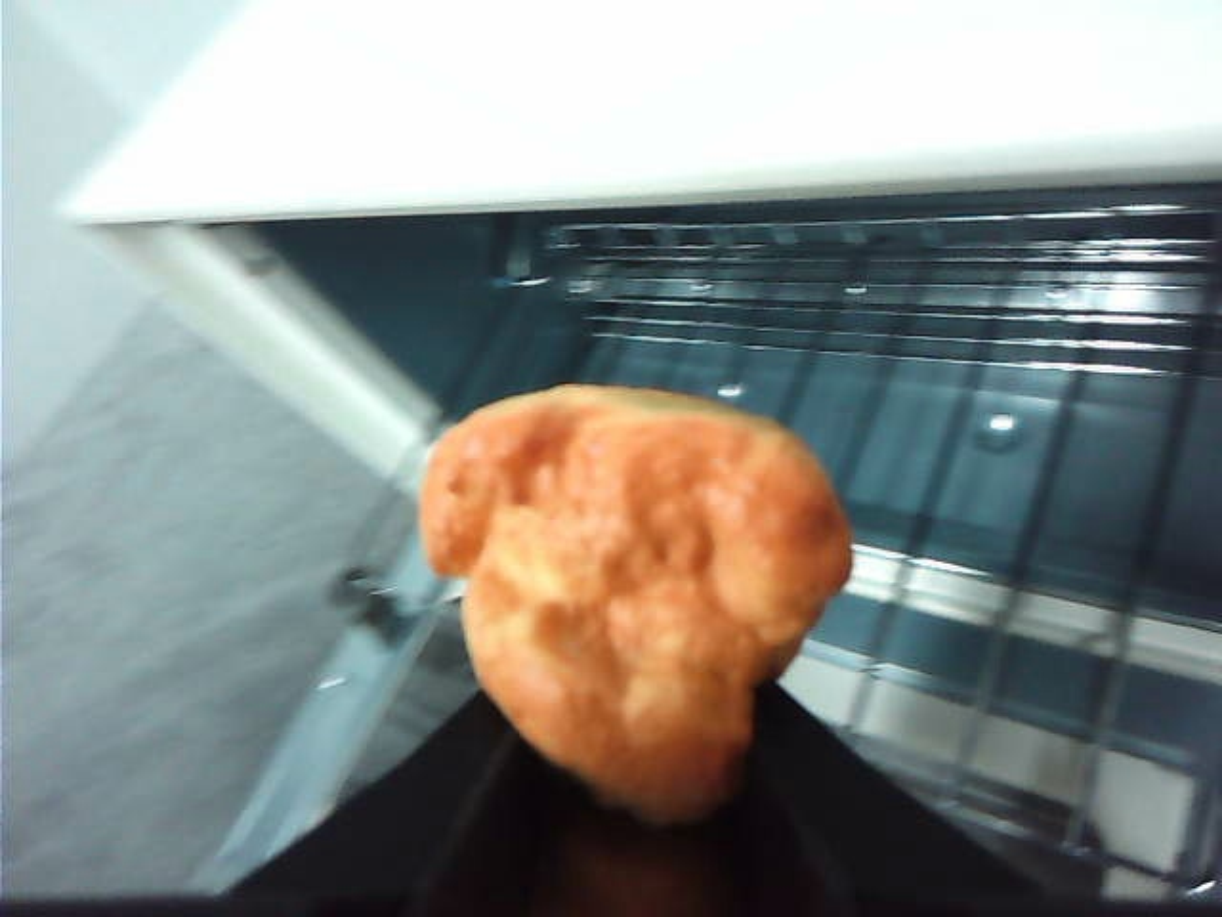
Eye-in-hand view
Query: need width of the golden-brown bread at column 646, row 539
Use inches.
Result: About 1.7 in.
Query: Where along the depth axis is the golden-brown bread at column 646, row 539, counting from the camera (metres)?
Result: About 0.086 m.
